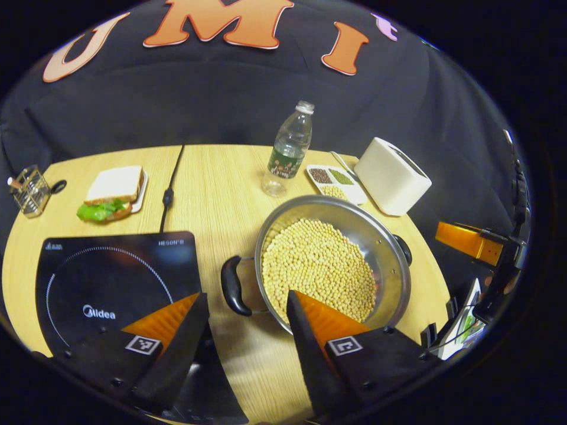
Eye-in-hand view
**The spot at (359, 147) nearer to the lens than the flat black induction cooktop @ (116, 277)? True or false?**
False.

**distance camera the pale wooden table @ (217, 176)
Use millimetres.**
About 366 millimetres.

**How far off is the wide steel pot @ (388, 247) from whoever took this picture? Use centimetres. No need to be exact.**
About 26 centimetres.

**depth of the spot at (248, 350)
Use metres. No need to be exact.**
About 0.16 metres.

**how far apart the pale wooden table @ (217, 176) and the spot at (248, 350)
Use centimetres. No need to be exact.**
About 35 centimetres.

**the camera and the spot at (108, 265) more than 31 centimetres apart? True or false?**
False.

